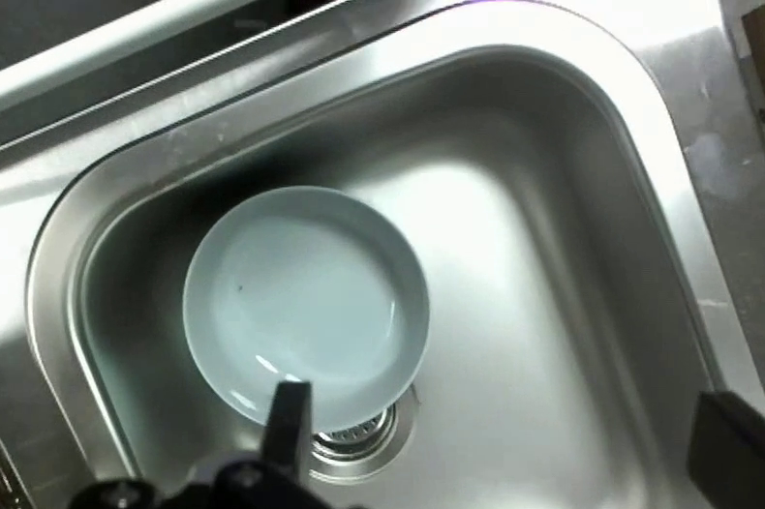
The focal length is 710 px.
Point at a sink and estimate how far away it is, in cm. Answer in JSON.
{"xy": [522, 404], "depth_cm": 57.2}
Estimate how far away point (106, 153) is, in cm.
40.4
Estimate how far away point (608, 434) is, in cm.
57.2
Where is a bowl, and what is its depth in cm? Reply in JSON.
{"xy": [306, 296], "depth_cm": 55.3}
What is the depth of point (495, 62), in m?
0.41
